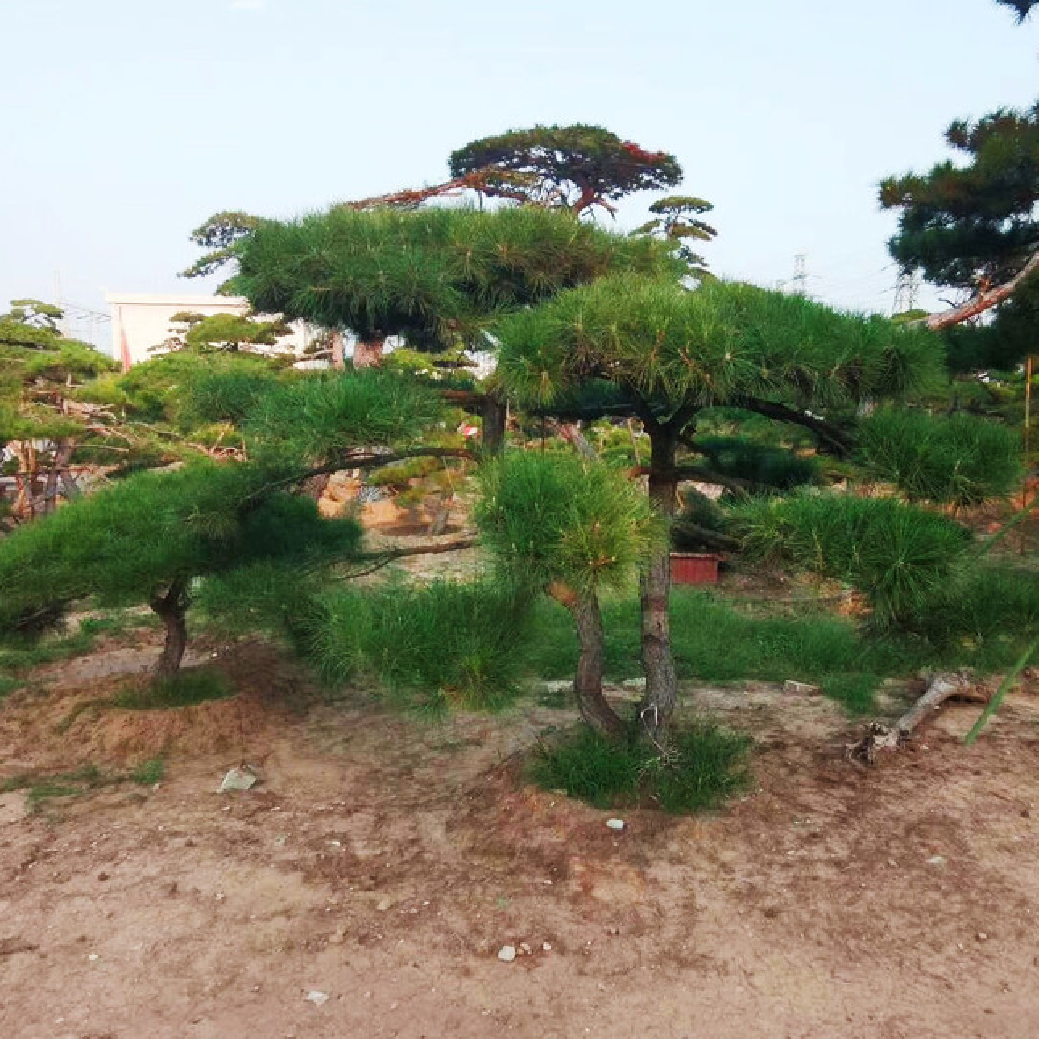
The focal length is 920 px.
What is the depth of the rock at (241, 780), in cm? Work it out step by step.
Edge pixels: (220, 781), (260, 781)
Physical size ≈ 18.9 cm
Apparent size = 260 − 220 = 40 px
Depth = focal length × physical size ÷ apparent size = 920 × 18.9 ÷ 40 = 434.7 cm
